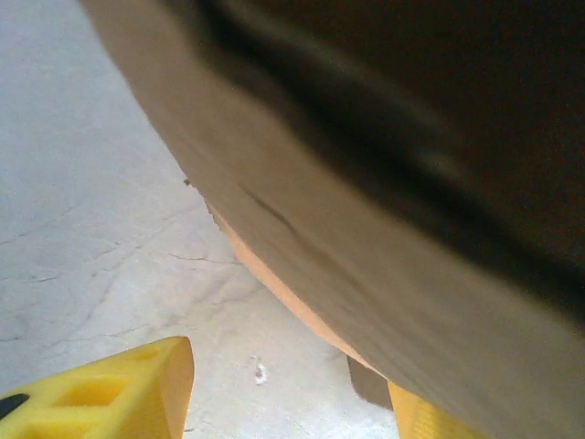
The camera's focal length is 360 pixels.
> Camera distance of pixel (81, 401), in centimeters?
7.0 centimeters
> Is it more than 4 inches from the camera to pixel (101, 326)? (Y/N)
Y
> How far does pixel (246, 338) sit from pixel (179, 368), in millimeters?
89 millimeters
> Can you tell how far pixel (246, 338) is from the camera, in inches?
6.7 inches
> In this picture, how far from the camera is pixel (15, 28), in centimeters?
17.7 centimeters
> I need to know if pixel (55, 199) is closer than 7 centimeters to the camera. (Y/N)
N
